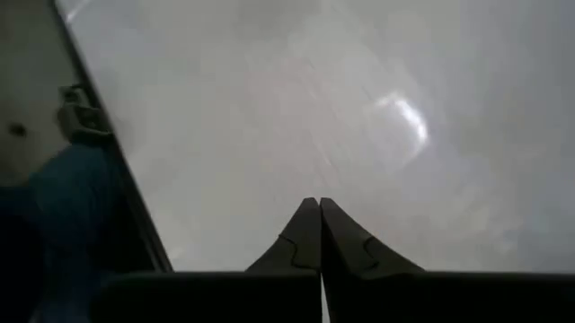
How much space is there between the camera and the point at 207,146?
34.9 centimetres

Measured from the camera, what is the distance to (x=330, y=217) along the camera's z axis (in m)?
0.09

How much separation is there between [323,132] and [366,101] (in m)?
0.06

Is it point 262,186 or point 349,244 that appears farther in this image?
point 262,186

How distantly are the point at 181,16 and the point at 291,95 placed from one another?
0.20 meters

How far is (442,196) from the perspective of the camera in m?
0.28

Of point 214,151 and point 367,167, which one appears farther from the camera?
point 214,151

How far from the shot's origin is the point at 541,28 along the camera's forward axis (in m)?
0.28

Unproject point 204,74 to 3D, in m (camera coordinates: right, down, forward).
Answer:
(-0.110, -0.113, 0.365)

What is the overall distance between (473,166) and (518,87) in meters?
0.09

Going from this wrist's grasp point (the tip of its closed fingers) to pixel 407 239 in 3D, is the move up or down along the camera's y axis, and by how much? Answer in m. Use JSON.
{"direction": "down", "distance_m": 0.055}

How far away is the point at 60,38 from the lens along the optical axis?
0.45 m

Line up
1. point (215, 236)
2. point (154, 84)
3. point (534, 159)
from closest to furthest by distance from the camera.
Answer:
point (534, 159)
point (215, 236)
point (154, 84)

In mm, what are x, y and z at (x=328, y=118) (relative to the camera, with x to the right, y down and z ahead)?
(41, -48, 316)

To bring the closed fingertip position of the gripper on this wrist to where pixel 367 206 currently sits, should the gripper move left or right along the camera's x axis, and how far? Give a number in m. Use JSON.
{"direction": "right", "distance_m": 0.066}

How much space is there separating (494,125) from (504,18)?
0.11m

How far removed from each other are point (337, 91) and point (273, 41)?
4.04 inches

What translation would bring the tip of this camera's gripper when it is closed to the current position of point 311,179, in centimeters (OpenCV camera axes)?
(1.1, 0.0, 20.2)

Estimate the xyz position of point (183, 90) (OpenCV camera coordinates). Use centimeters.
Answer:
(-13.7, -9.3, 36.9)

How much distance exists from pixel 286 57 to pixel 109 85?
0.844 ft

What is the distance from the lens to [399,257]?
64mm

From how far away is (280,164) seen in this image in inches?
12.69

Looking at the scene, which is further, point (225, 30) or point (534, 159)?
point (225, 30)

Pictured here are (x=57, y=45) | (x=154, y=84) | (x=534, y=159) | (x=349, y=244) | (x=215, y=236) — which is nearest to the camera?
(x=349, y=244)

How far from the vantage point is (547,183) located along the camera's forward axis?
0.26 meters

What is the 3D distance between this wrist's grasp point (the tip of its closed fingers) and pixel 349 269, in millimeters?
47

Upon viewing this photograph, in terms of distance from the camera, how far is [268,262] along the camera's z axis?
0.06 metres
